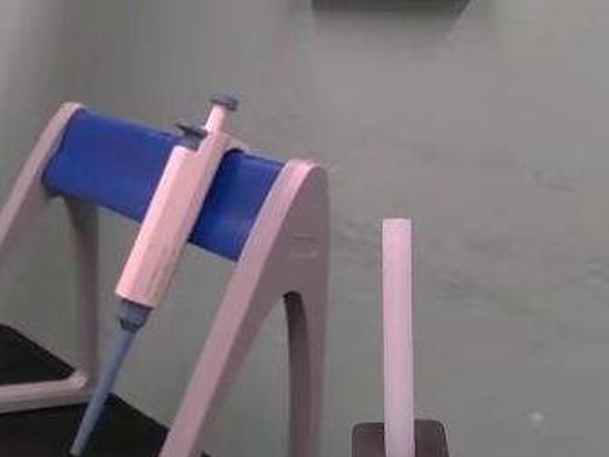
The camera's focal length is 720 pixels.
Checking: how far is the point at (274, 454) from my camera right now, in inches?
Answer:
37.6 in
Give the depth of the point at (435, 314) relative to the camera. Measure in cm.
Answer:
79.9 cm
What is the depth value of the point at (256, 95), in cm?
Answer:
100.2 cm
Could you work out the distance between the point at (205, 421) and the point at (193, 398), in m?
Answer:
0.016 m
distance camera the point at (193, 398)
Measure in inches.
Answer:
16.8 in
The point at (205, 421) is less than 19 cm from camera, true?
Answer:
No
